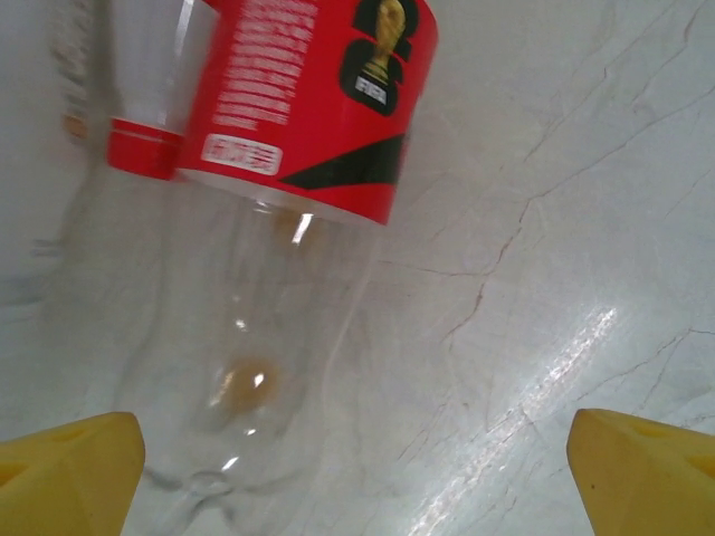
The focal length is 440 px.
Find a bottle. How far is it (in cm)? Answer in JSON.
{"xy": [311, 84], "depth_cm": 10.9}
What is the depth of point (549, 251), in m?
0.18
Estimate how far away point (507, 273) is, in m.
0.18
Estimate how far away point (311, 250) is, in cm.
18.1
